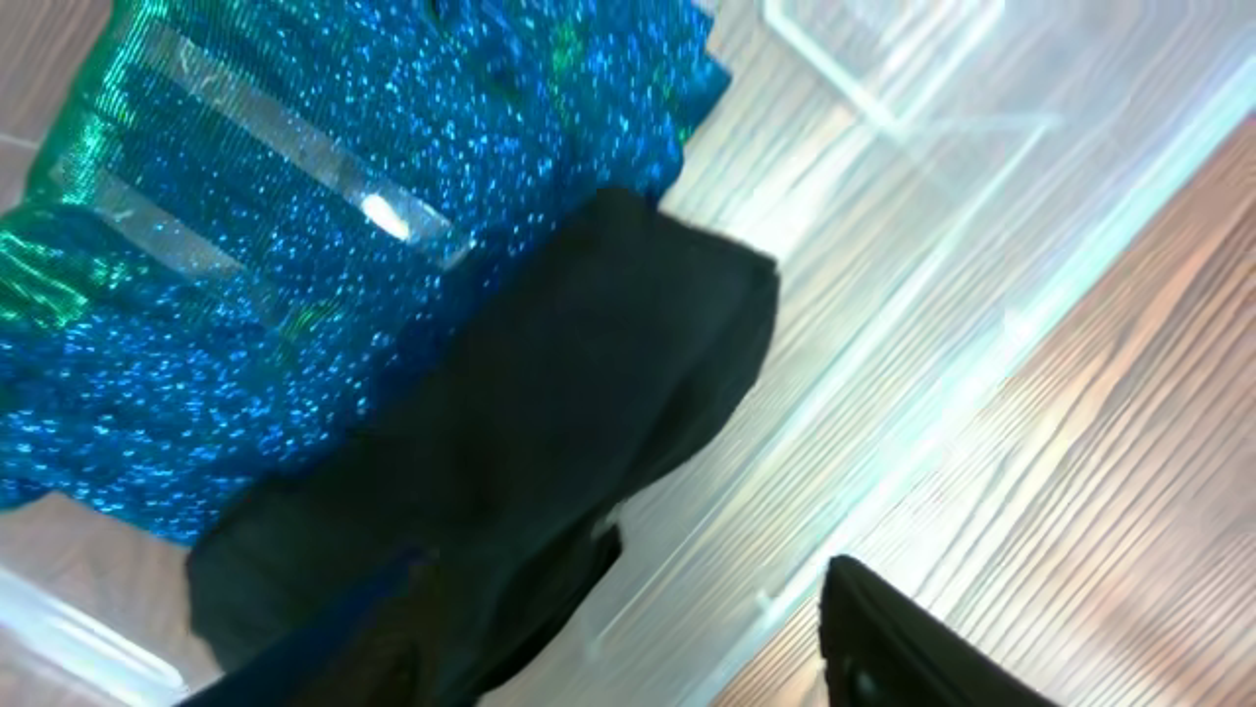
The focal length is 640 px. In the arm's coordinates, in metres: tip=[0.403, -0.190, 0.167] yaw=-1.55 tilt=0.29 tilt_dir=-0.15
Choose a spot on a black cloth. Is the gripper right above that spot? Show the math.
Black cloth: pixel (532, 421)
Spot straight below the gripper: (614, 430)
Error right in the image: about -0.022 m
Error up in the image: about 0.002 m
Image right, in the arm's axes = (cos(yaw), sin(yaw)) = (cos(-1.55), sin(-1.55)) = (0.021, -1.000)
Image up, in the arm's axes = (-sin(yaw), cos(yaw)) = (1.000, 0.021)
Move = error right * image right + error up * image up = -0.022 * (0.021, -1.000) + 0.002 * (1.000, 0.021) = (0.002, 0.022) m
Goal = tip + move = (0.403, -0.190) + (0.002, 0.022) = (0.405, -0.168) m
Length of the move = sqrt(0.002^2 + 0.022^2) = 0.022 m
Lined up (within 0.02 m)? 0.022 >= 0.02, so no
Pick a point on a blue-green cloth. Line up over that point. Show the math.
Blue-green cloth: pixel (277, 258)
Spot straight below the gripper: (614, 430)
Error right in the image: about -0.100 m
Error up in the image: about 0.045 m
Image right, in the arm's axes = (cos(yaw), sin(yaw)) = (cos(-1.55), sin(-1.55)) = (0.021, -1.000)
Image up, in the arm's axes = (-sin(yaw), cos(yaw)) = (1.000, 0.021)
Move = error right * image right + error up * image up = -0.100 * (0.021, -1.000) + 0.045 * (1.000, 0.021) = (0.043, 0.101) m
Goal = tip + move = (0.403, -0.190) + (0.043, 0.101) = (0.446, -0.089) m
Length of the move = sqrt(0.043^2 + 0.101^2) = 0.110 m
Lined up before the move (within 0.02 m)? 0.110 >= 0.02, so no
